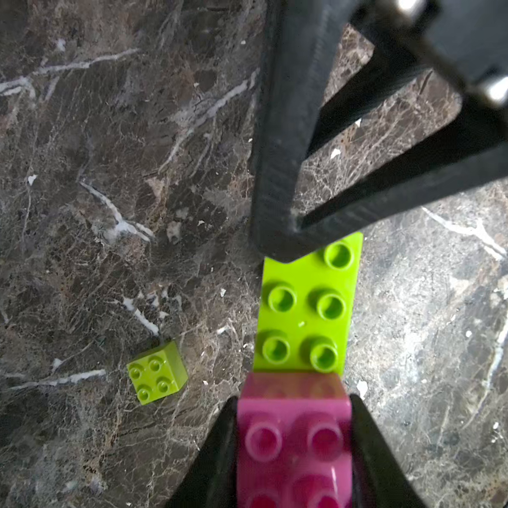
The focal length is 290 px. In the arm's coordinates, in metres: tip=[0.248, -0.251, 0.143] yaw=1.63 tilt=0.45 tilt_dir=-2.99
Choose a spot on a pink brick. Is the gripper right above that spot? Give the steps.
Pink brick: pixel (293, 408)
Spot straight below the gripper: (287, 407)
Offset right in the image: about 0.001 m
Offset up in the image: about 0.008 m
Image right, in the arm's axes = (cos(yaw), sin(yaw)) = (cos(1.63), sin(1.63)) = (-0.059, 0.998)
Image up, in the arm's axes = (-sin(yaw), cos(yaw)) = (-0.998, -0.059)
Move = offset right * image right + offset up * image up = 0.001 * (-0.059, 0.998) + 0.008 * (-0.998, -0.059) = (-0.008, 0.001) m
Target = tip + move = (0.248, -0.251) + (-0.008, 0.001) = (0.240, -0.250) m
Distance to move = sqrt((-0.008)^2 + 0.001^2) = 0.008 m
Lined up (within 0.02 m)? 0.008 < 0.02, so yes
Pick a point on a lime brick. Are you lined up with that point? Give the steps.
Lime brick: pixel (157, 373)
Spot straight below the gripper: (287, 407)
Offset right in the image: about -0.100 m
Offset up in the image: about -0.039 m (measured in the arm's xy plane; from this camera angle, the point appears above the landing spot)
Image right, in the arm's axes = (cos(yaw), sin(yaw)) = (cos(1.63), sin(1.63)) = (-0.059, 0.998)
Image up, in the arm's axes = (-sin(yaw), cos(yaw)) = (-0.998, -0.059)
Move = offset right * image right + offset up * image up = -0.100 * (-0.059, 0.998) + (-0.039) * (-0.998, -0.059) = (0.045, -0.097) m
Target = tip + move = (0.248, -0.251) + (0.045, -0.097) = (0.293, -0.348) m
Distance to move = sqrt(0.045^2 + (-0.097)^2) = 0.107 m
Lined up (within 0.02 m)? 0.107 >= 0.02, so no
